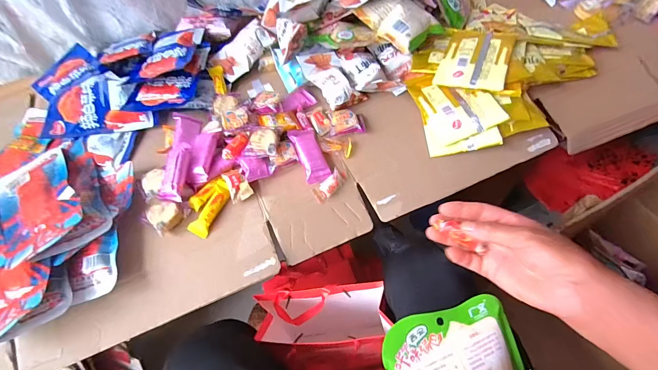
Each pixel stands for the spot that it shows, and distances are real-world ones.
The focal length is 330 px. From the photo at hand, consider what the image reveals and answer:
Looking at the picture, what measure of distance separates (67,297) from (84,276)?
28 millimetres

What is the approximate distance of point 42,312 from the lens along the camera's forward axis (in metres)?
0.380

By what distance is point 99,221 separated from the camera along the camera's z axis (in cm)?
44.5

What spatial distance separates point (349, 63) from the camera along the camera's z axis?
550mm

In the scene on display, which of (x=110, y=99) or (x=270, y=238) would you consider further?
(x=110, y=99)

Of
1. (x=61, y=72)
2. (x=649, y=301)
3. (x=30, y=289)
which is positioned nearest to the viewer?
(x=649, y=301)

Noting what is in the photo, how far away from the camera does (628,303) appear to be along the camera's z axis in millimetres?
255

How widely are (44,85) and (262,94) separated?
0.422m

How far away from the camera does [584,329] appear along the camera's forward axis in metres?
0.276

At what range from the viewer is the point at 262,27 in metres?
0.605

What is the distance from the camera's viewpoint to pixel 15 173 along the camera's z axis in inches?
19.62

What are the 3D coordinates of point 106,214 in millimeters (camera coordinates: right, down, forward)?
(-309, 41, 452)

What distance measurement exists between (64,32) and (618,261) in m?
1.259

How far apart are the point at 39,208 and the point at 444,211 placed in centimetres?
52.1

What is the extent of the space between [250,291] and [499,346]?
0.524 m

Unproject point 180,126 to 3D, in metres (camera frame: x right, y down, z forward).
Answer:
(-0.235, -0.092, 0.515)

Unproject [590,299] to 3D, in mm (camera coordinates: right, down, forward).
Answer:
(215, 95, 268)

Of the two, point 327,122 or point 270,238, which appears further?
point 327,122

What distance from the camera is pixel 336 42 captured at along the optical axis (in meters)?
0.528

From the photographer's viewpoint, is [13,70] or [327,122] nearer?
[327,122]

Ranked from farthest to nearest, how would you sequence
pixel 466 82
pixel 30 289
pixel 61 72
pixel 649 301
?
1. pixel 61 72
2. pixel 466 82
3. pixel 30 289
4. pixel 649 301

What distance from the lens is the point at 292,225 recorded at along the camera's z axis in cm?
46.4

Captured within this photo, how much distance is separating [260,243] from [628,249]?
0.822 meters
